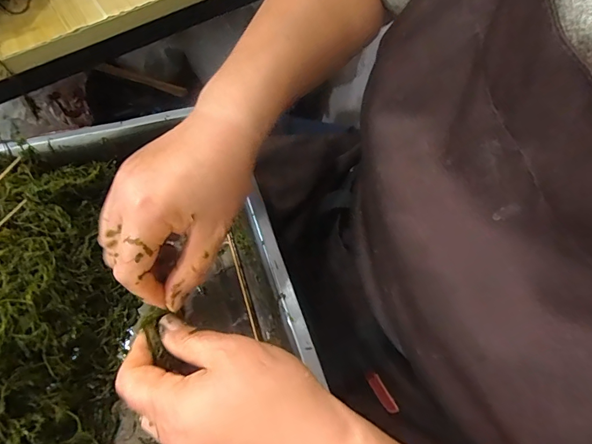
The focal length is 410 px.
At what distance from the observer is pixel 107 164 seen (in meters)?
0.415

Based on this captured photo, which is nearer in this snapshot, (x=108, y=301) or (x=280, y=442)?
(x=280, y=442)

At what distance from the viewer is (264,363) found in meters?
0.240

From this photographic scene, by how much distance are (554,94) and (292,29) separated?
185 millimetres

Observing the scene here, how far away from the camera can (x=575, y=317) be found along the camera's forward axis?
179 millimetres

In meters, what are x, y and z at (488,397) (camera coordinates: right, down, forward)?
(0.084, 0.077, 0.203)

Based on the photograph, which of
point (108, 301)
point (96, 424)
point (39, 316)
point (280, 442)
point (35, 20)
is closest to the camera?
point (280, 442)

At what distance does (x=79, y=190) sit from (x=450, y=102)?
0.338 metres

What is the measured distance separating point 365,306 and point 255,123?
0.624 feet

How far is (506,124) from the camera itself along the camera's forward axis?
7.39 inches

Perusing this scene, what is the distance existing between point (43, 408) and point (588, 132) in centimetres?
37.5

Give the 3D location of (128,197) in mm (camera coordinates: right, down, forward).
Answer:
(-102, -15, 238)

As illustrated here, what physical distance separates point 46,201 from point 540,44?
0.391 meters

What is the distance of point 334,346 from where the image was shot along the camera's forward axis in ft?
1.370

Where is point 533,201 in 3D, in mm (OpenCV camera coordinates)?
(98, -10, 186)

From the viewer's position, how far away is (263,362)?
24.0 centimetres

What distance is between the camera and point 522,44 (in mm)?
169

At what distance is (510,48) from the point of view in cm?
17.7

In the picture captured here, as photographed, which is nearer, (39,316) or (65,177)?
(39,316)

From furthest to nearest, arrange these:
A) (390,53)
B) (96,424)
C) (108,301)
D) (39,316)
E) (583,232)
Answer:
(108,301), (96,424), (39,316), (390,53), (583,232)

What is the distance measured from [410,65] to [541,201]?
0.112 meters

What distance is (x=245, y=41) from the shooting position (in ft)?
0.985

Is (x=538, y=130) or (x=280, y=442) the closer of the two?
(x=538, y=130)
